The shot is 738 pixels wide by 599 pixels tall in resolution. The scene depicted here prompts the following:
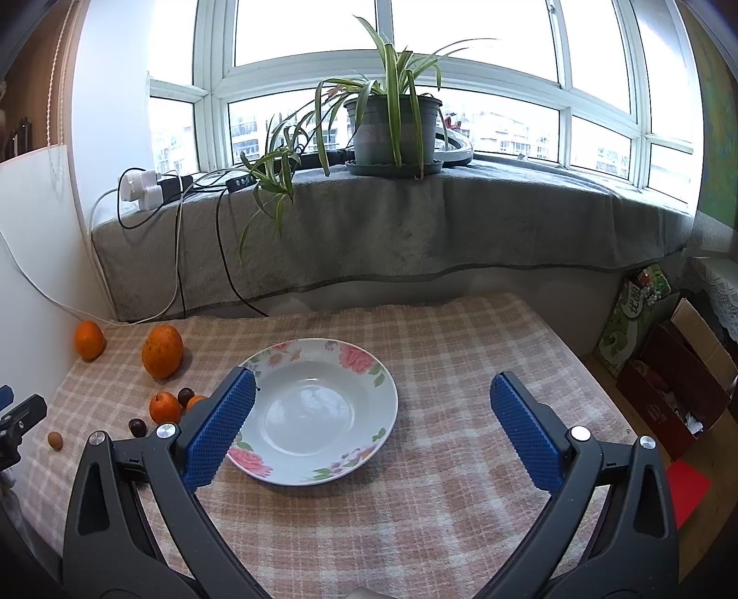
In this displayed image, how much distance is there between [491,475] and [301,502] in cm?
16.0

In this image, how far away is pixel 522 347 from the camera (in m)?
0.33

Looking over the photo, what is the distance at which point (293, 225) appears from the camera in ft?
1.27

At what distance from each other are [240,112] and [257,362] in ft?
3.63

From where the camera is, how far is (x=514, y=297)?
42.6cm

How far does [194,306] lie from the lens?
0.43 m

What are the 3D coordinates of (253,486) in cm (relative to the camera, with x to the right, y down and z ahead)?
(-10.2, 17.1, 18.8)

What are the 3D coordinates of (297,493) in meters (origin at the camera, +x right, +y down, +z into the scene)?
(-0.062, 0.169, 0.187)

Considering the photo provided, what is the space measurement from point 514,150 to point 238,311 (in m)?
1.29

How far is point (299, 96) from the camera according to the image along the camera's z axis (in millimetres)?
916

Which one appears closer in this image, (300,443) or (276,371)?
(300,443)

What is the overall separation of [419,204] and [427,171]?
0.05m

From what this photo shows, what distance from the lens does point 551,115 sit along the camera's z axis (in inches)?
38.34

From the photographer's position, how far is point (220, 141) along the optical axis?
0.92m

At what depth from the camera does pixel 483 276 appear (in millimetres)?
459

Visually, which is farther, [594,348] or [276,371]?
[594,348]

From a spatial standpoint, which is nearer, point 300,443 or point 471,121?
point 300,443
